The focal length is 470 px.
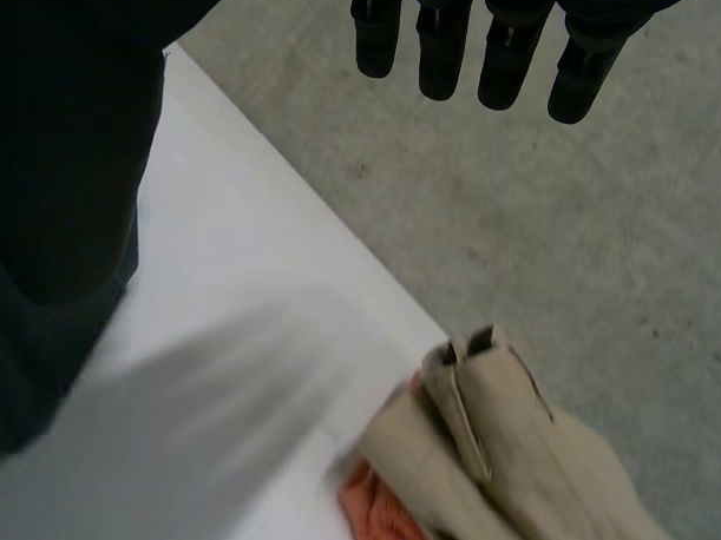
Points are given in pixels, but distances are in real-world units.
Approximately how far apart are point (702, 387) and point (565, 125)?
1.248 ft

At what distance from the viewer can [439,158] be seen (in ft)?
2.11

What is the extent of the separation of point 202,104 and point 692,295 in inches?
26.28

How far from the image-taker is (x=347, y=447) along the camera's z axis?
1.034ft

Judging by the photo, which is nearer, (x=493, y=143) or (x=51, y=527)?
(x=51, y=527)

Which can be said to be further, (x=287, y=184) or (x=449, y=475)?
(x=287, y=184)

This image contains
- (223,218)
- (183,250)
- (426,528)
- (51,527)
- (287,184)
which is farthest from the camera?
(287,184)

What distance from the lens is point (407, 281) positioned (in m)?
0.69

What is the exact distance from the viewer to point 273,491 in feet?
0.80

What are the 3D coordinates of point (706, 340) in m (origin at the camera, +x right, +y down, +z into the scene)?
(0.438, 0.089, 0.591)

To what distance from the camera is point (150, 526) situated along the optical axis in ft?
0.61

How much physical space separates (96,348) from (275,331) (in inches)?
5.50

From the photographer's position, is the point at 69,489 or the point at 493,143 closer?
the point at 69,489

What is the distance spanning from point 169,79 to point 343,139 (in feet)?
0.80

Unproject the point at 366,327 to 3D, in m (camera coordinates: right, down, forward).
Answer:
(0.006, 0.058, 0.479)

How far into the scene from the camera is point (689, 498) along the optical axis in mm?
630

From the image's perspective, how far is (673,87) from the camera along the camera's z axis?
0.56 m

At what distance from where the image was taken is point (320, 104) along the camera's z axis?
677 millimetres

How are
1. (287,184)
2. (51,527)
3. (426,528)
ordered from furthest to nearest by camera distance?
1. (287,184)
2. (426,528)
3. (51,527)

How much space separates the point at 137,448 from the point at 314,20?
0.63m

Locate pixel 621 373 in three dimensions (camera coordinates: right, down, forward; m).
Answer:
(0.349, 0.138, 0.626)

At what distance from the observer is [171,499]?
20.1 centimetres

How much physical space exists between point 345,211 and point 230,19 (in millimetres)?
342
